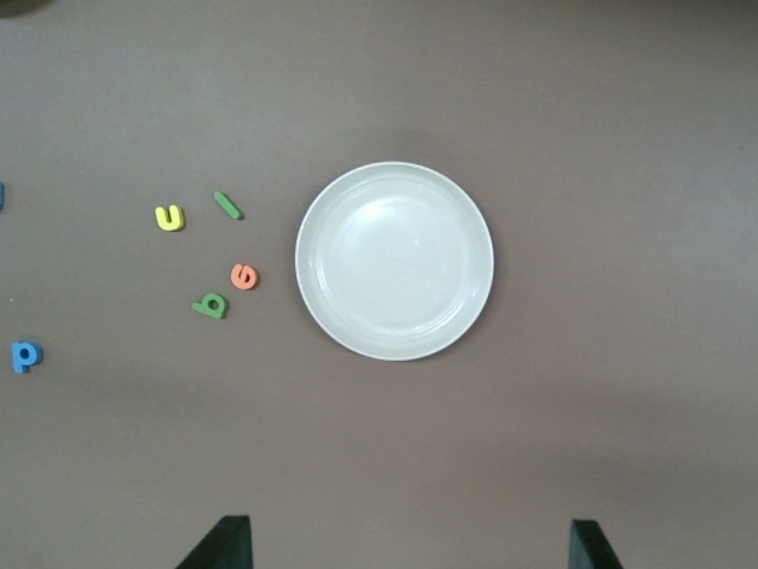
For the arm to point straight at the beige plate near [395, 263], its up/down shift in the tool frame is 9 cm up.
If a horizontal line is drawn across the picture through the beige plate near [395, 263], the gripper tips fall below it.
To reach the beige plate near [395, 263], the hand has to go left.
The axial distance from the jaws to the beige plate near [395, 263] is 41 cm.
